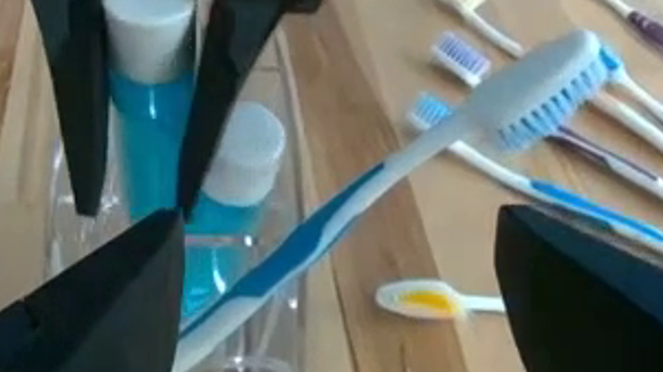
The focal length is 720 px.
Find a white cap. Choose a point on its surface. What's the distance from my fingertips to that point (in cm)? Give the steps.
Where the fingertips would meet: at (354, 231), depth ≈ 10.9 cm
White cap: at (150, 29), depth ≈ 16.4 cm
Ahead = object depth − fingertip depth = 16.4 − 10.9 = 5.5 cm
Right of the fingertips ≈ -4.1 cm
Down from the fingertips ≈ -3.7 cm
Total distance = √(ahead² + right² + down²) = √(5.5² + (-4.1)² + (-3.7)²) = 7.8 cm
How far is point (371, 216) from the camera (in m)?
0.30
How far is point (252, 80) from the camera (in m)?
0.35
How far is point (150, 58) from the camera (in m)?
0.17
